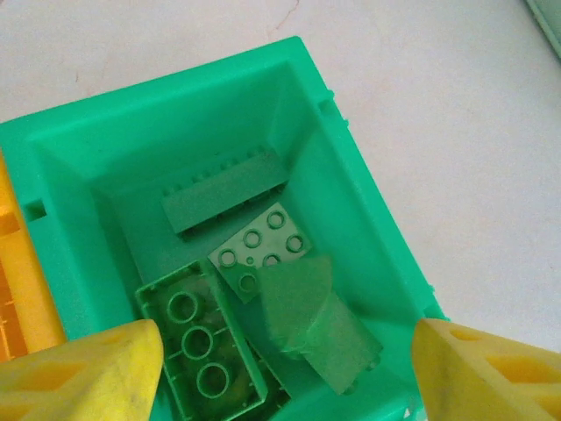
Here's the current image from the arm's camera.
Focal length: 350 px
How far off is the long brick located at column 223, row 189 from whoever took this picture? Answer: The depth of the long brick located at column 223, row 189 is 17.2 centimetres.
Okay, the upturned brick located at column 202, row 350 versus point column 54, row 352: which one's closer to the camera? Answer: Comparing how far the upturned brick located at column 202, row 350 and point column 54, row 352 are from the camera, the nearer is point column 54, row 352.
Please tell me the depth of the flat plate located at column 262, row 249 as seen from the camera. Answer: The flat plate located at column 262, row 249 has a depth from the camera of 17.6 centimetres.
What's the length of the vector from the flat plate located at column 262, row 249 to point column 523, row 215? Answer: The direct distance between the flat plate located at column 262, row 249 and point column 523, row 215 works out to 18.0 centimetres.
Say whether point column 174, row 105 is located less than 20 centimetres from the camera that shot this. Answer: yes
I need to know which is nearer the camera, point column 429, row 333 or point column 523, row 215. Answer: Between point column 523, row 215 and point column 429, row 333, the nearer to the camera turns out to be point column 429, row 333.
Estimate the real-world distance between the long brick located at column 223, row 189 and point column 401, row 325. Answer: The straight-line distance between the long brick located at column 223, row 189 and point column 401, row 325 is 10.2 centimetres.
